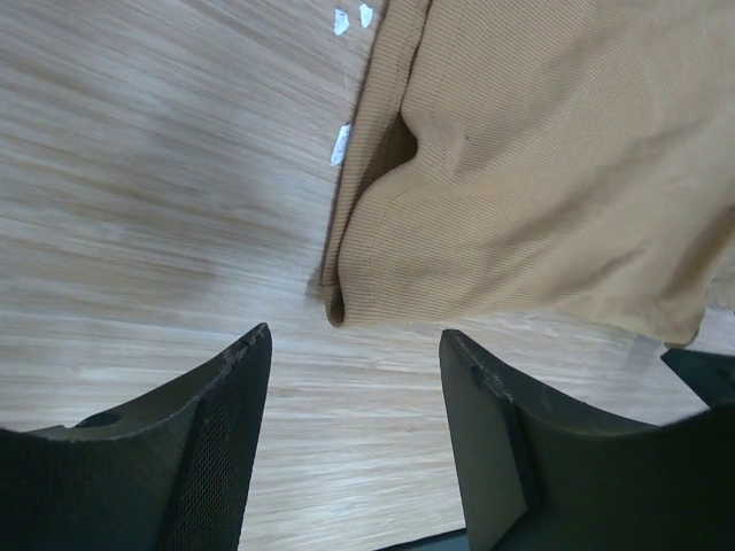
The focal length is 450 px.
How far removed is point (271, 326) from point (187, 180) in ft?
0.219

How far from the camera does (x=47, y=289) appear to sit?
0.451 ft

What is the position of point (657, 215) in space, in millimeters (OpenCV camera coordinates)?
(207, -45, 320)

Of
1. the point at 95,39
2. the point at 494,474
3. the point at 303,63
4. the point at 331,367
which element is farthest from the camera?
the point at 331,367

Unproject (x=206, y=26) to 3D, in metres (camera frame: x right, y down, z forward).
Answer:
(-0.049, -0.076, 0.134)

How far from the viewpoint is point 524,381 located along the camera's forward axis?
0.095 meters

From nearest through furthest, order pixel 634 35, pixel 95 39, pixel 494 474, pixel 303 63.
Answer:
pixel 494 474 < pixel 95 39 < pixel 303 63 < pixel 634 35

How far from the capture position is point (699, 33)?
267 millimetres

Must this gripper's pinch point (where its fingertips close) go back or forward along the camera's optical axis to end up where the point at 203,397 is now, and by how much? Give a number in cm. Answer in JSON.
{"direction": "back", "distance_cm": 6.4}

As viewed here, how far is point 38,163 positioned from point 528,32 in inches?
7.71

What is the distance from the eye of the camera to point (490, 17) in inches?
7.32

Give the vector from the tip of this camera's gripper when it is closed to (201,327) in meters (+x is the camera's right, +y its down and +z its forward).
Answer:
(-0.059, 0.000, 0.020)

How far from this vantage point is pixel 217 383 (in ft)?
0.306

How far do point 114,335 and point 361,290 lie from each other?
0.098 meters

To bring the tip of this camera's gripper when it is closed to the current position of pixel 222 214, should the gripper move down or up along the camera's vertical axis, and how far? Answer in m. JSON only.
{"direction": "up", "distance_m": 0.041}

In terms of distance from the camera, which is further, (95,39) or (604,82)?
(604,82)

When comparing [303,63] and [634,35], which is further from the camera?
[634,35]

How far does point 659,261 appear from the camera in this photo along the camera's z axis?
34.8 centimetres

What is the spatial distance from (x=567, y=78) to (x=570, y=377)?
8.49 inches

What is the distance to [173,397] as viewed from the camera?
85 millimetres

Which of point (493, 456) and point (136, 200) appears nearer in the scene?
point (493, 456)

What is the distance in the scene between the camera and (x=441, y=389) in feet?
0.853

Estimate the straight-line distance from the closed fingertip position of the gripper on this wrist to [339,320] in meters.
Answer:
0.049

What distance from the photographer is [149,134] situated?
137mm

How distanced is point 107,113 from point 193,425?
10.0cm

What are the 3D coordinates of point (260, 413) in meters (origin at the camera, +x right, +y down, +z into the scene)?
(-0.031, 0.039, 0.129)

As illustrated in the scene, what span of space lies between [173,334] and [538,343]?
227mm
